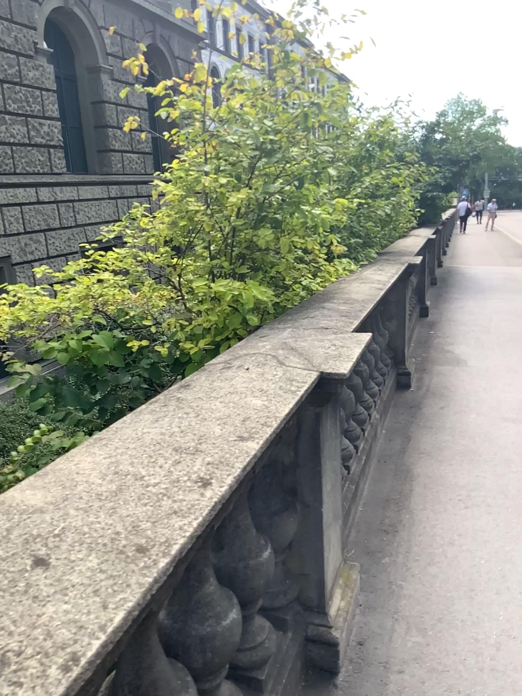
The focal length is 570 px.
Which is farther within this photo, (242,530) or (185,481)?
(242,530)

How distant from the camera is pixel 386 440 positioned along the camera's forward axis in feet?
12.2

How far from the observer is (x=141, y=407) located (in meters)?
1.27

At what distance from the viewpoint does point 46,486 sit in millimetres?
903

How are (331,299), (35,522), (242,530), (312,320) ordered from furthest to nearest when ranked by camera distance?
(331,299) → (312,320) → (242,530) → (35,522)

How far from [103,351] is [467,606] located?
192 centimetres

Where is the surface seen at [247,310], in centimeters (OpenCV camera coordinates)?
(-5, -13, 250)

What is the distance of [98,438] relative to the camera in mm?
1113

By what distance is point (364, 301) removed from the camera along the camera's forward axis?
261cm

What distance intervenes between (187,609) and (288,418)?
25.6 inches

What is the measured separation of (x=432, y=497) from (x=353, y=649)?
118 cm

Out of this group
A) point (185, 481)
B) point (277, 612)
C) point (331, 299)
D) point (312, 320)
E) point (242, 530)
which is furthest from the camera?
point (331, 299)

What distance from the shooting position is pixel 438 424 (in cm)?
396

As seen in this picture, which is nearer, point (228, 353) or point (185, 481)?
point (185, 481)

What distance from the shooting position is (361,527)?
2.73 metres

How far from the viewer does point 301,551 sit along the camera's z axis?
189 centimetres

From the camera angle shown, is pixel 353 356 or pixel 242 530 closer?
pixel 242 530

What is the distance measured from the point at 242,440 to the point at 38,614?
0.52 meters

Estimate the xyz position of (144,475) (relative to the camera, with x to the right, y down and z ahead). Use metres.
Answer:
(-0.19, 0.22, 0.94)

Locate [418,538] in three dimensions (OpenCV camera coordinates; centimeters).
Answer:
(72, 90, 261)

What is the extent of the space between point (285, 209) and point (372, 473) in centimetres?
159

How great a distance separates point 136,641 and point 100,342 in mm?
1920

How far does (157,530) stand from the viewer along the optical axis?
79 centimetres
